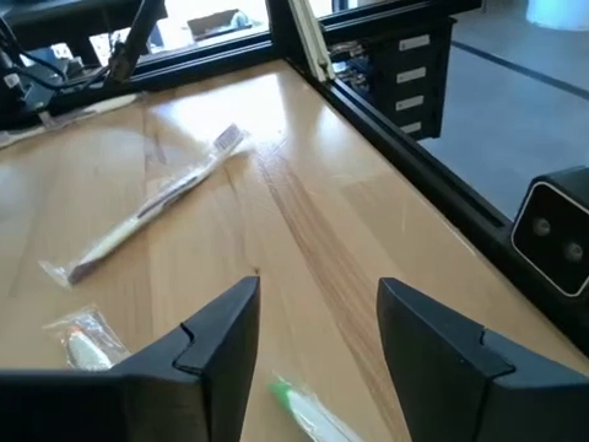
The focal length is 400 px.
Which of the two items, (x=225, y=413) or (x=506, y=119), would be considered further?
(x=506, y=119)

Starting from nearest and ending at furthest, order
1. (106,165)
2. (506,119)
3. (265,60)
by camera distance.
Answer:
(106,165), (265,60), (506,119)

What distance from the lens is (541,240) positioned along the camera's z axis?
0.629 ft

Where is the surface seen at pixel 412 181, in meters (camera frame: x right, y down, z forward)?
(0.088, -0.030, 0.300)

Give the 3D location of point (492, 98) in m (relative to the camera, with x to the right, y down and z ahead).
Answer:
(1.016, -0.627, 2.069)

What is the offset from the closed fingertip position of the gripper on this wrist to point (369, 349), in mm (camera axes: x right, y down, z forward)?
(30, 41, 81)

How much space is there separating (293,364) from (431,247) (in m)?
0.109

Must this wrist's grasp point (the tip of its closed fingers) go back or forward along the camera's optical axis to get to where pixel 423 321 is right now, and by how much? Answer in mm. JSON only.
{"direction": "back", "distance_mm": 31}

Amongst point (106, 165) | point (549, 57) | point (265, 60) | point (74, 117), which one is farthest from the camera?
point (549, 57)

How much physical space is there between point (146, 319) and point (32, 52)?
76.4cm

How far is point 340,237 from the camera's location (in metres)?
0.254

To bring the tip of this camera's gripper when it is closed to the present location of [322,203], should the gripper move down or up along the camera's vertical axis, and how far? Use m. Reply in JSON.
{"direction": "up", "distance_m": 0.033}

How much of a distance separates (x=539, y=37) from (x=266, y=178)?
9.871 feet

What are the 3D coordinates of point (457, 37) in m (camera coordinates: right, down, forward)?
(1.136, -1.284, 2.813)

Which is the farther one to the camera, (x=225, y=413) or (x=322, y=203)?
(x=322, y=203)

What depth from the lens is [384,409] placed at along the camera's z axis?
0.168 m

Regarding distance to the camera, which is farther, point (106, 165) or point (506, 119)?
point (506, 119)

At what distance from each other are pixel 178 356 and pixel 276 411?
0.127 m

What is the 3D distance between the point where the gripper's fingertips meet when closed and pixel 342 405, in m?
0.087

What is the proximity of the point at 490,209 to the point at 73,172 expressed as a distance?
0.352m

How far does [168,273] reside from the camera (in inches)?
9.77

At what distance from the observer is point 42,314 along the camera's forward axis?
0.234m

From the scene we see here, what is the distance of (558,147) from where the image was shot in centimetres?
166.5

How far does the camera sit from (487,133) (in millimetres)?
1823

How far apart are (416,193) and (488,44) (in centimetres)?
286.0

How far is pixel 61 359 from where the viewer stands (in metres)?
0.207

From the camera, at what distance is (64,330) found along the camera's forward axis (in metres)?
0.222
